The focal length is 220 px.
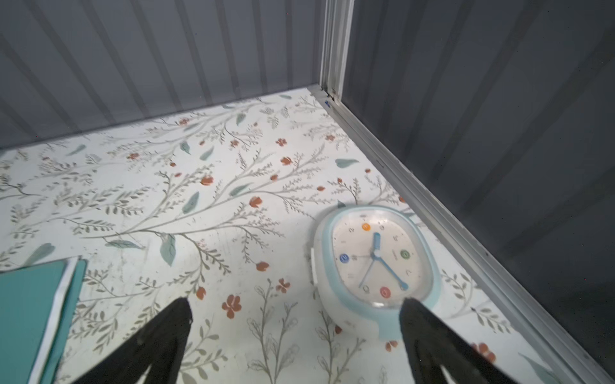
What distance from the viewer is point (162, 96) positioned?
0.388m

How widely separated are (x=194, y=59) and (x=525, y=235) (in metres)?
0.499

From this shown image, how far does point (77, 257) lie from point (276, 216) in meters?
0.197

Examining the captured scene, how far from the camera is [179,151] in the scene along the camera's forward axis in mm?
314

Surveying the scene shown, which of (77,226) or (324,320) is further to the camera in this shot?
(77,226)

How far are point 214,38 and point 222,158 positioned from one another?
0.204 meters

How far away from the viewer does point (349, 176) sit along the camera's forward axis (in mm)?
276

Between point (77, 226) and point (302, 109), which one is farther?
point (302, 109)

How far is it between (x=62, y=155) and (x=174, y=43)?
8.91 inches

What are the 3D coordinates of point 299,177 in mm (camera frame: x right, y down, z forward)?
(5, -12, 277)

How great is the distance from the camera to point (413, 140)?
1.046ft

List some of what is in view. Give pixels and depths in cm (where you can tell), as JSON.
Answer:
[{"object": "white paper files", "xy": [57, 306], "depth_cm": 18.2}, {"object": "thin teal-green folder", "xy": [23, 316]}]

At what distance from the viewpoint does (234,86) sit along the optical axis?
0.422 m

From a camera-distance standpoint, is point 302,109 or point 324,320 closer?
point 324,320

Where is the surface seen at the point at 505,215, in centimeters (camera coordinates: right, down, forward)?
(22.4, 2.8, 23.0)

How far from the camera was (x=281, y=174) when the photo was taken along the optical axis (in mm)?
281

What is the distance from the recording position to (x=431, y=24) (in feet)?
0.824

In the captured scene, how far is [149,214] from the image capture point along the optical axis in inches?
9.65
